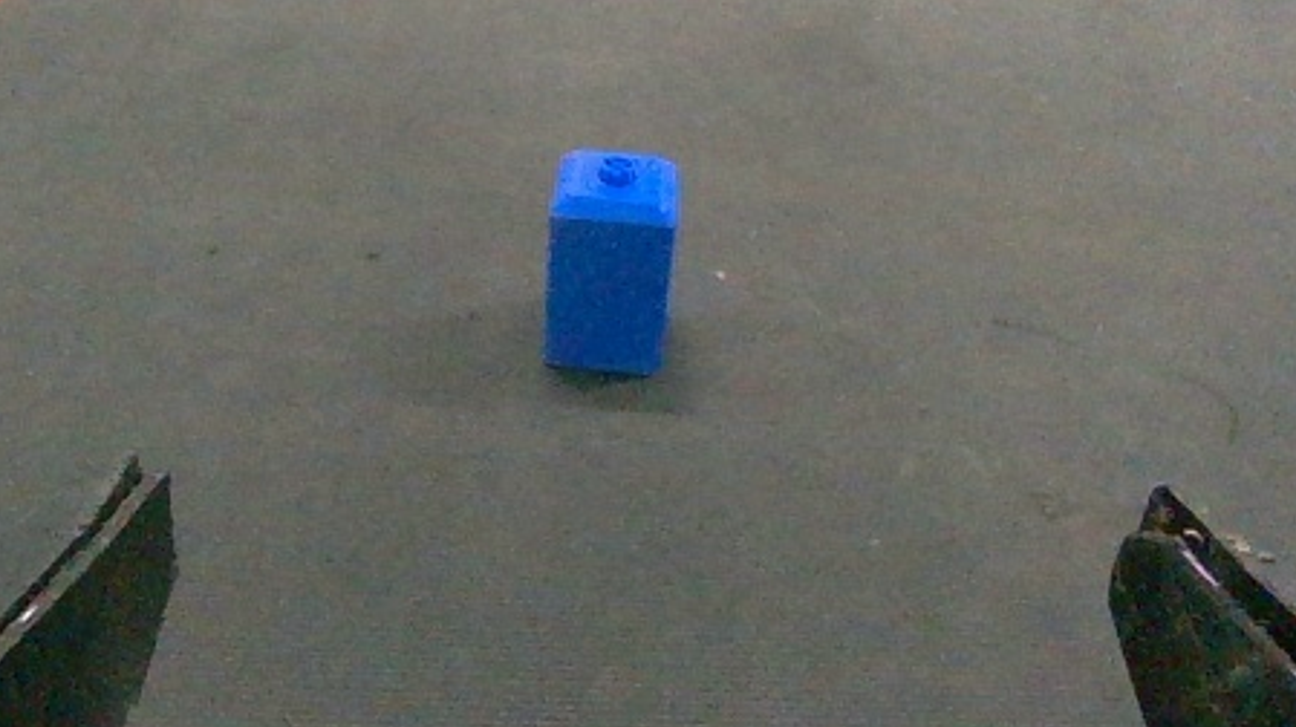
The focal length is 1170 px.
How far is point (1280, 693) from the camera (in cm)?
8.1
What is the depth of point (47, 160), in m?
0.574
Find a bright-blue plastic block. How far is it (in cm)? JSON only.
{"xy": [616, 197], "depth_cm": 41.9}
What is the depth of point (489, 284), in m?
0.497
